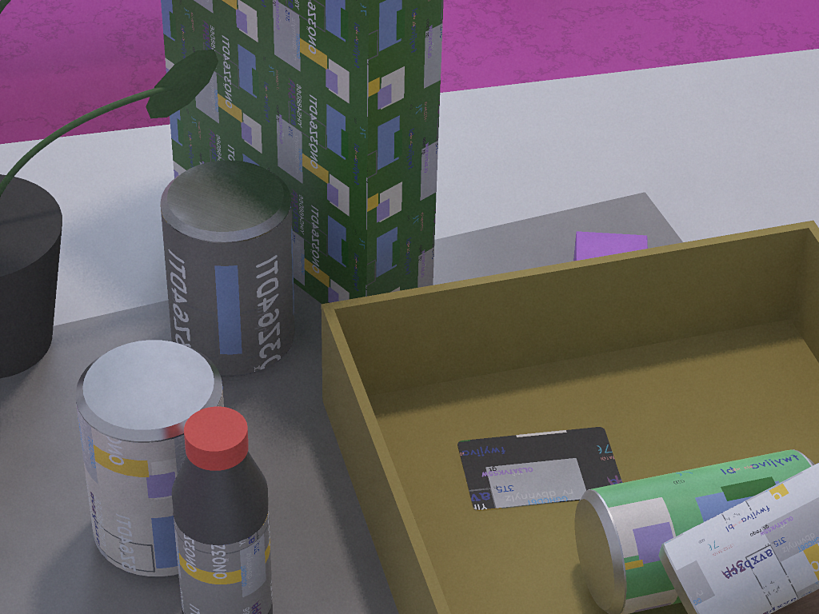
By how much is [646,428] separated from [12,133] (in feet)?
4.901

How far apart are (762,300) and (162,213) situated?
14.36 inches

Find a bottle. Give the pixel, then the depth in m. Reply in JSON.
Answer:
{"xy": [221, 519], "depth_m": 0.921}

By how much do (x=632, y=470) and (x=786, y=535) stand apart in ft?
0.610

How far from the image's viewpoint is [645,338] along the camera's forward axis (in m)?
1.159

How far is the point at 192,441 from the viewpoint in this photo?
2.968 ft

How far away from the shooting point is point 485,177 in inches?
50.86

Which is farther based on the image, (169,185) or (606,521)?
(169,185)

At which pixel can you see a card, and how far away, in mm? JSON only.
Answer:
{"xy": [537, 468], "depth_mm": 1083}

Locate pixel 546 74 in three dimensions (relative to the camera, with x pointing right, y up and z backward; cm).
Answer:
(18.1, 30.7, -255.1)

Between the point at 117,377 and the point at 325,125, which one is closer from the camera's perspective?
the point at 117,377

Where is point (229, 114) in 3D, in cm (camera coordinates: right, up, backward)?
(-10.9, 11.7, -117.1)

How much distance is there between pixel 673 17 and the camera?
266.1cm

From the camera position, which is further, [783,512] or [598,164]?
[598,164]

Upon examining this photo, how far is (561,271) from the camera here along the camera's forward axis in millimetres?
1103

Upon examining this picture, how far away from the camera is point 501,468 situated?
1083mm

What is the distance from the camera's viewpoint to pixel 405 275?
116.1cm

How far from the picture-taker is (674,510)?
3.196 ft

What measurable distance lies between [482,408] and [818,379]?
0.202 meters
